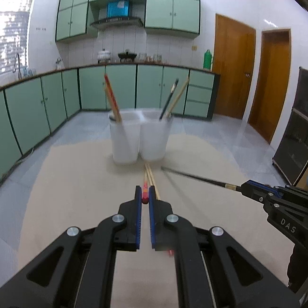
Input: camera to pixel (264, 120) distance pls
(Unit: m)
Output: 2.113 metres
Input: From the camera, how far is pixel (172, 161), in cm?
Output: 40.2 centimetres
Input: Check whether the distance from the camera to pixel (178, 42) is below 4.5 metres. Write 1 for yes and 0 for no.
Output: 1
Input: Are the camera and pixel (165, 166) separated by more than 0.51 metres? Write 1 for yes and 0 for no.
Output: 0
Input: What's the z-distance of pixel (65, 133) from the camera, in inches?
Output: 60.0 inches
